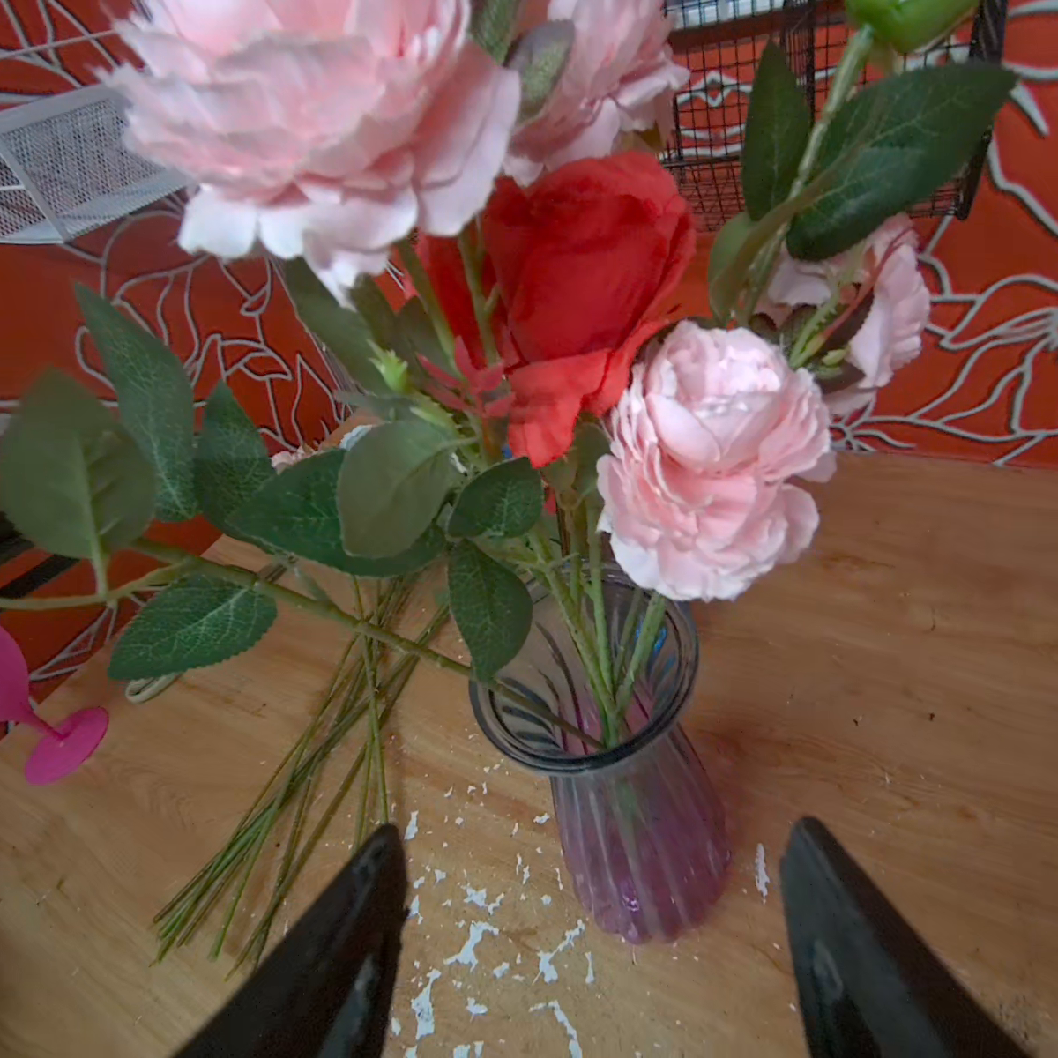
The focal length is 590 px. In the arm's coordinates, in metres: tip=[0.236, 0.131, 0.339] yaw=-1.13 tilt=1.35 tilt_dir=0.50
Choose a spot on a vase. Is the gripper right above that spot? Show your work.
Vase: pixel (644, 839)
Spot straight below the gripper: below the image
Offset right in the image ~ -0.021 m
Offset up in the image ~ 0.089 m
Image right, in the arm's axes = (cos(yaw), sin(yaw)) = (cos(-1.13), sin(-1.13)) = (0.427, -0.904)
Image up, in the arm's axes = (-sin(yaw), cos(yaw)) = (0.904, 0.427)
Move = offset right * image right + offset up * image up = -0.021 * (0.427, -0.904) + 0.089 * (0.904, 0.427) = (0.071, 0.057) m
Goal = tip + move = (0.236, 0.131) + (0.071, 0.057) = (0.307, 0.188) m
Distance to move = sqrt(0.071**2 + 0.057**2) = 0.091 m
Lined up (within 0.02 m)? 0.091 >= 0.02, so no
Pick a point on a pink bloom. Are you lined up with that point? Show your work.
Pink bloom: pixel (332, 112)
Spot straight below the gripper: below the image
Offset right in the image ~ -0.024 m
Offset up in the image ~ 0.078 m
Image right, in the arm's axes = (cos(yaw), sin(yaw)) = (cos(-1.13), sin(-1.13)) = (0.427, -0.904)
Image up, in the arm's axes = (-sin(yaw), cos(yaw)) = (0.904, 0.427)
Move = offset right * image right + offset up * image up = -0.024 * (0.427, -0.904) + 0.078 * (0.904, 0.427) = (0.060, 0.055) m
Goal = tip + move = (0.236, 0.131) + (0.060, 0.055) = (0.296, 0.186) m
Distance to move = sqrt(0.060**2 + 0.055**2) = 0.081 m
Lined up (within 0.02 m)? 0.081 >= 0.02, so no
